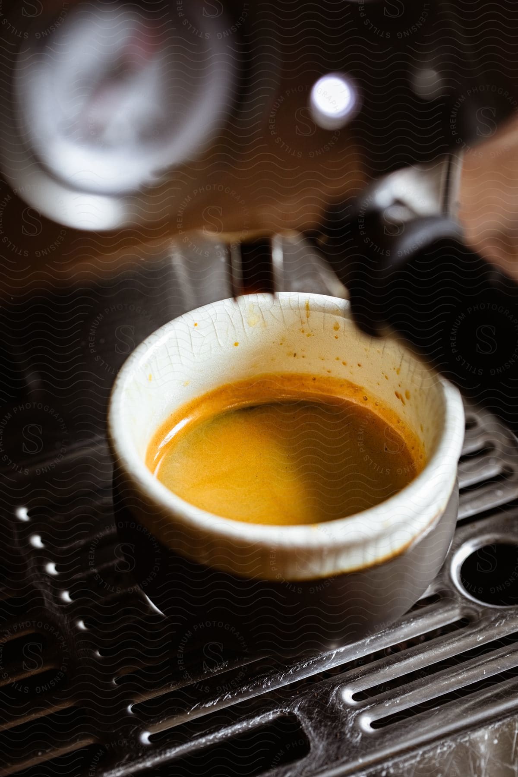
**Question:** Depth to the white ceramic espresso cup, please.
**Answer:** 237 millimetres.

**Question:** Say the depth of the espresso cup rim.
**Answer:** 236 millimetres.

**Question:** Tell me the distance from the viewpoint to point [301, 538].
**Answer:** 236 millimetres.

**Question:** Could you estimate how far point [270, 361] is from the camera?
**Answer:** 317 millimetres.

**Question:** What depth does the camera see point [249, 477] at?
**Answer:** 296 millimetres.

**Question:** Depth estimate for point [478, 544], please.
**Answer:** 296 millimetres.

